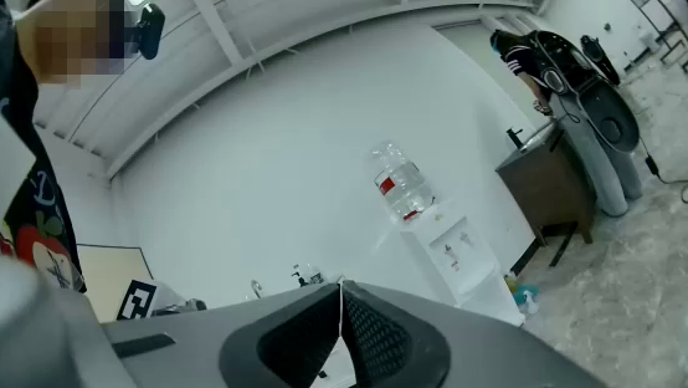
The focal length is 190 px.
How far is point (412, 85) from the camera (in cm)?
145.9
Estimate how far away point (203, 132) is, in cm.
141.8
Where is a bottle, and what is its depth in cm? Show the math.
Pixel: (399, 180)
Edges: (380, 191), (417, 167)
Apparent size = √((417 − 380)² + (191 − 167)²) = 44 px
Actual size ≈ 23.7 cm
Depth = focal length × actual size ÷ apparent size = 190 × 23.7 ÷ 44 = 102.3 cm
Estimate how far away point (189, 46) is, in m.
1.030
